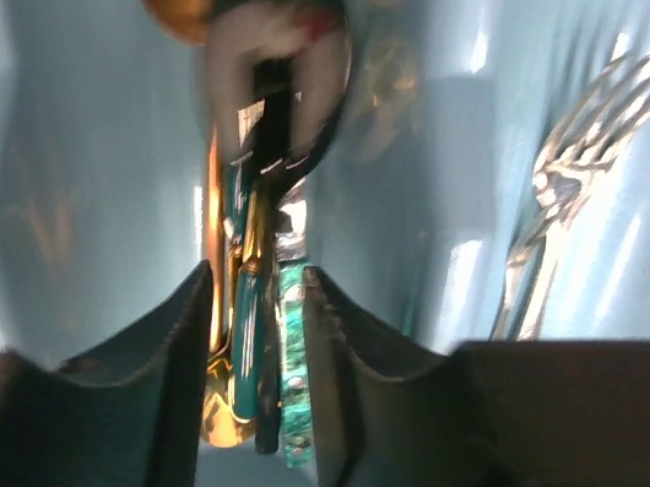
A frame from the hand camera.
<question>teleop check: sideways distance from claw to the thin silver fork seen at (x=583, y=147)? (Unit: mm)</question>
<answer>right by 114 mm</answer>
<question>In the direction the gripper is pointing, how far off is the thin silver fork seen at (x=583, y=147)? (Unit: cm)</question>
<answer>roughly 4.3 cm</answer>
